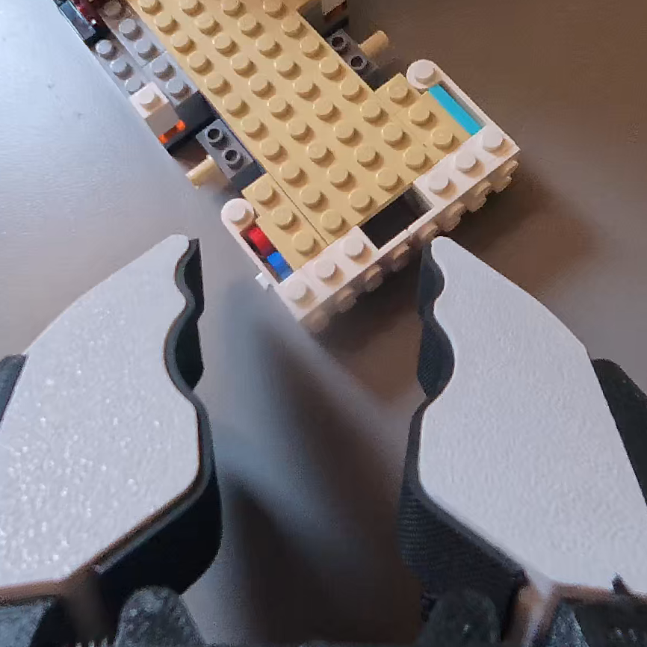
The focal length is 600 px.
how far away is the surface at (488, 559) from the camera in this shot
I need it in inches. It's roughly 2.7 inches from the lens.
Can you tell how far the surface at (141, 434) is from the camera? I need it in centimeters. Approximately 7.9 centimeters.
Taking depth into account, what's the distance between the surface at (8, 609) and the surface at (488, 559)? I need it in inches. roughly 2.0 inches
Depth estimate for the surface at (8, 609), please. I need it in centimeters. Its depth is about 6.2 centimeters.
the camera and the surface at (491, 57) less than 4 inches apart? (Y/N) N.
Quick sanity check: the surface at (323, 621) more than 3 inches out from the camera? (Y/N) Y.
